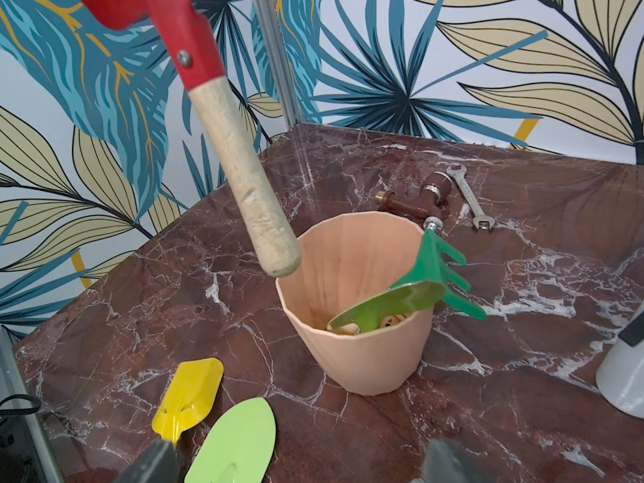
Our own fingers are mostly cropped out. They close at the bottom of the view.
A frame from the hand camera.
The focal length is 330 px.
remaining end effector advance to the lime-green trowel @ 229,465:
140 millimetres
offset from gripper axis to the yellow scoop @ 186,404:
left 119 millimetres / down 186 millimetres
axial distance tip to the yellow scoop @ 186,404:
187 millimetres
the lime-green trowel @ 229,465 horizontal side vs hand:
left
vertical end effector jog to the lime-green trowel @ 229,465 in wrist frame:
down 209 millimetres
